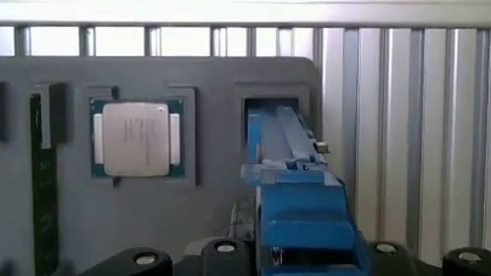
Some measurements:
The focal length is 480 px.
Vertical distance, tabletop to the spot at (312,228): 18.3 cm.
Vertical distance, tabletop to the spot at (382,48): 0.0 cm.
